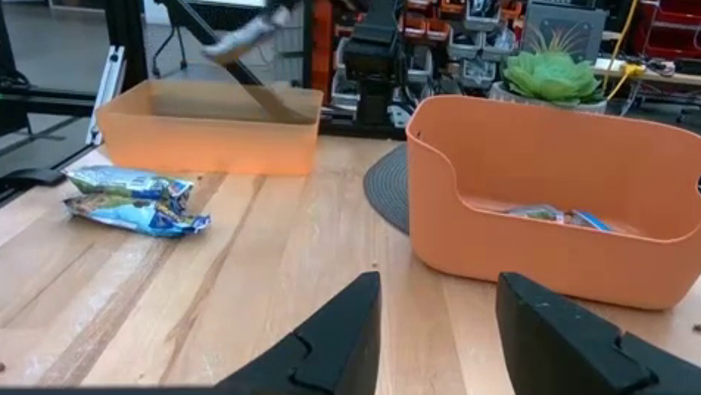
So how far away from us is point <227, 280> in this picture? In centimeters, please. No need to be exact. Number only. 39
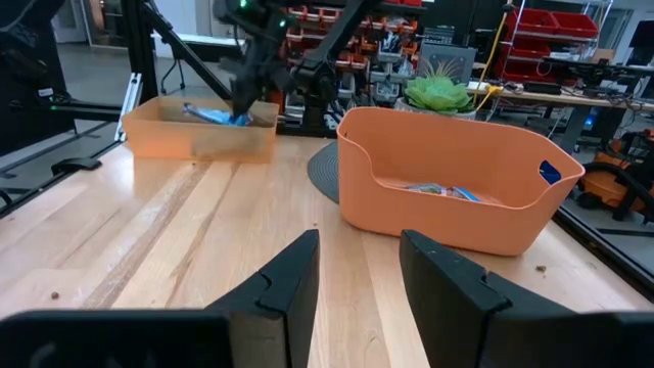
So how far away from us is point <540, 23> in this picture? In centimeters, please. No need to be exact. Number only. 351
